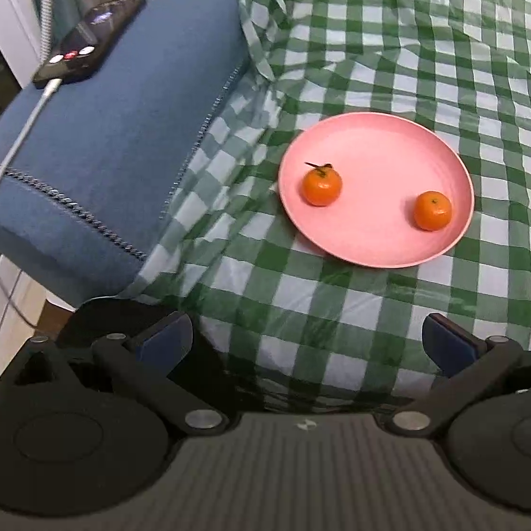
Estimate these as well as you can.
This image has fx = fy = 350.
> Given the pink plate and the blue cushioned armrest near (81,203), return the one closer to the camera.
the blue cushioned armrest
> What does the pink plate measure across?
19.7 cm
